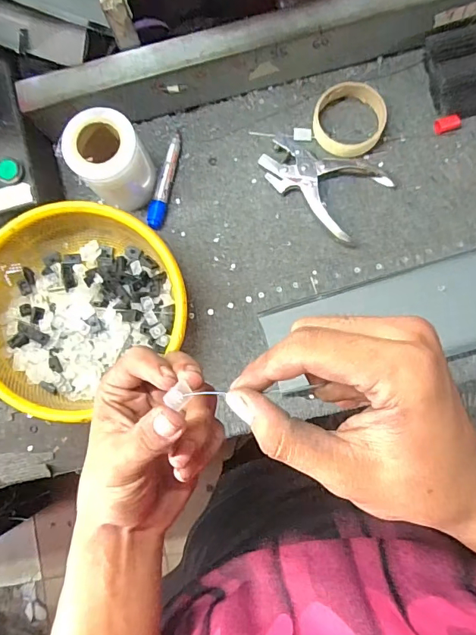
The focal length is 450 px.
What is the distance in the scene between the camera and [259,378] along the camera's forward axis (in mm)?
221

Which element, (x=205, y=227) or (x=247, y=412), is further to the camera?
(x=205, y=227)

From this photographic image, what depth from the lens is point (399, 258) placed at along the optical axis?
54.5cm

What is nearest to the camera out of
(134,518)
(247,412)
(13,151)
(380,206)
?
(247,412)

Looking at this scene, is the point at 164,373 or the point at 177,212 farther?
the point at 177,212

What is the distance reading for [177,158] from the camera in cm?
57.1

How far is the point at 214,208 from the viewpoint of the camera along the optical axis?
56.7 centimetres

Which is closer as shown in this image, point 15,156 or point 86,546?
point 86,546

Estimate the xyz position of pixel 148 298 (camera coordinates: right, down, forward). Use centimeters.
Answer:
(-10.4, -2.2, 52.5)

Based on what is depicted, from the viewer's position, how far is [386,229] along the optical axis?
551 millimetres

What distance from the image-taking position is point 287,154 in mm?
559

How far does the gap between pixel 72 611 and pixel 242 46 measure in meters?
0.55

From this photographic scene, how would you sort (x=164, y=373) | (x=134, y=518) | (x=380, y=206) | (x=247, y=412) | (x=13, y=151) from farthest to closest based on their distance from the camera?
(x=380, y=206) > (x=13, y=151) > (x=134, y=518) > (x=164, y=373) > (x=247, y=412)

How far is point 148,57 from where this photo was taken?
20.09 inches

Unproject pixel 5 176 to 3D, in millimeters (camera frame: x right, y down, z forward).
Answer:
(-251, -152, 489)

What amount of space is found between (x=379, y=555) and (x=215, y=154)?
1.550 ft

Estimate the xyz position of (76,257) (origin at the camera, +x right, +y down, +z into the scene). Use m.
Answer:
(-0.195, -0.073, 0.547)

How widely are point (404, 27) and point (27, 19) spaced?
16.67 inches

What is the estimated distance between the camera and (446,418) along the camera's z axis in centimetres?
19.9

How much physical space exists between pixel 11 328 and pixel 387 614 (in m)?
0.46

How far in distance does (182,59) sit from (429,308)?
0.39 metres

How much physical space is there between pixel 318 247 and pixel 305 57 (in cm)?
22.1

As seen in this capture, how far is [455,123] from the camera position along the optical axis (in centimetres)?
54.8
